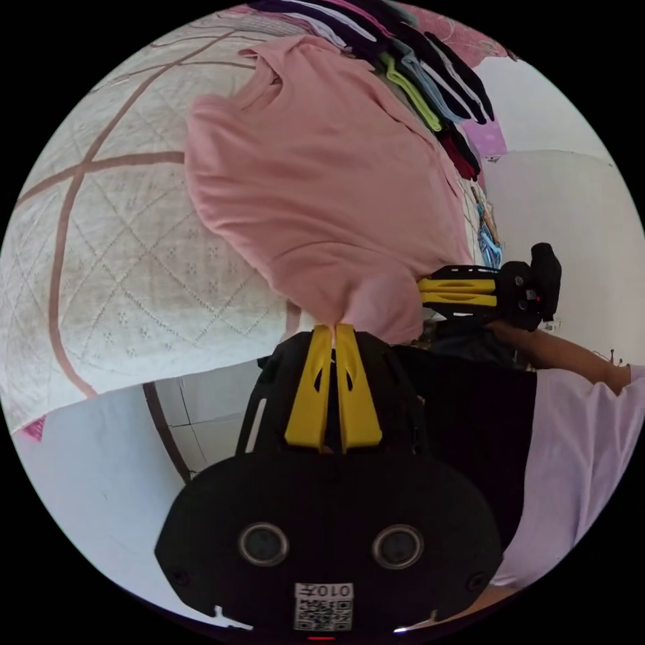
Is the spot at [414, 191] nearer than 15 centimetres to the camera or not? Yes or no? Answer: No
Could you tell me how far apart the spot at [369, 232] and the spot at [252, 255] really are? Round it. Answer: 14 centimetres
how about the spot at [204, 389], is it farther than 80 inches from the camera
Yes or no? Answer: No
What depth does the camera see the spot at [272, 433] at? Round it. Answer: 6 centimetres
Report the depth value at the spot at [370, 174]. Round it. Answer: 19 centimetres
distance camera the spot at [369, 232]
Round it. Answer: 20 centimetres
